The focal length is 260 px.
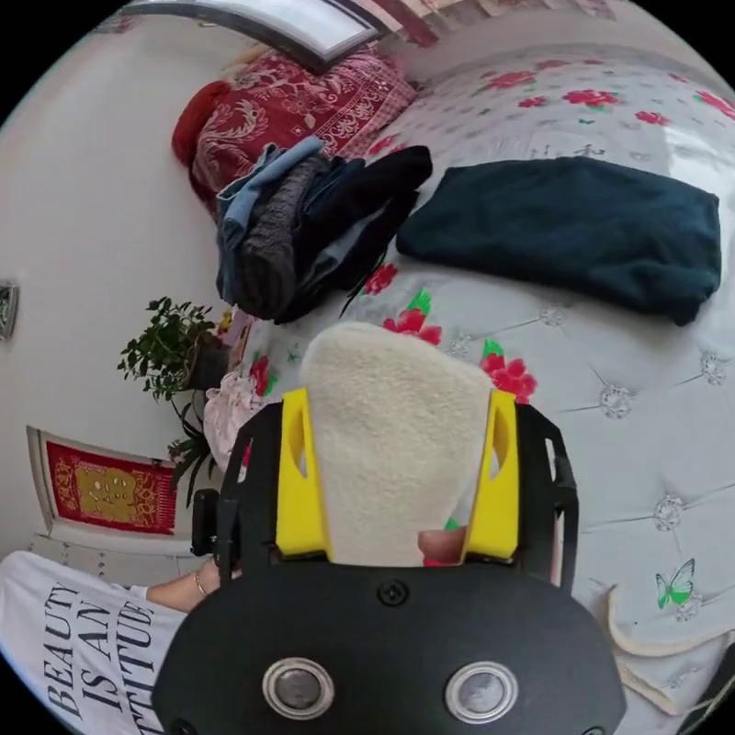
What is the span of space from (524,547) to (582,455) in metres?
0.178

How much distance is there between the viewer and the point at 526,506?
0.058m

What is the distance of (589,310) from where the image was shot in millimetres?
190

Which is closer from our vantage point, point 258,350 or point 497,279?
point 497,279

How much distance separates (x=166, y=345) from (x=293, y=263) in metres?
0.693

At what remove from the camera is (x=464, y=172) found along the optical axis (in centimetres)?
34.7

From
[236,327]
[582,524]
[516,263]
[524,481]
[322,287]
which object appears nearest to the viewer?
[524,481]

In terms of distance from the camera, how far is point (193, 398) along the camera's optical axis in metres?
1.143

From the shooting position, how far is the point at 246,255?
1.159 feet

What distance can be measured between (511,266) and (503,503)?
26.8cm

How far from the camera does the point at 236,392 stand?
614 mm

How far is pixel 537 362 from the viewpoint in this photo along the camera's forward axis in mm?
215

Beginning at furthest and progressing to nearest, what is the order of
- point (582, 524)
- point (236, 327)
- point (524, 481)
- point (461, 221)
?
1. point (236, 327)
2. point (461, 221)
3. point (582, 524)
4. point (524, 481)

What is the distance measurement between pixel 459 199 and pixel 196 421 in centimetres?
142.1

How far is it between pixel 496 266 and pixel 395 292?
6.51 inches

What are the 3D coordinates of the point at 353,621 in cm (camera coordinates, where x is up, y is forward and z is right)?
(-4.9, 3.5, -0.4)

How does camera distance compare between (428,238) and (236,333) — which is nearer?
(428,238)

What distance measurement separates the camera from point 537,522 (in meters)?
0.054

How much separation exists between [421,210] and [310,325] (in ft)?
1.050

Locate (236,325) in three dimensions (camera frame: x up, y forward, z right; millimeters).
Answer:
(174, 967, -526)

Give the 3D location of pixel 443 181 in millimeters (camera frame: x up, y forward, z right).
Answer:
(328, 378, 126)

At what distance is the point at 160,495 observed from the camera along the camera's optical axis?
1.351 metres

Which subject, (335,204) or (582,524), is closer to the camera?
(582,524)
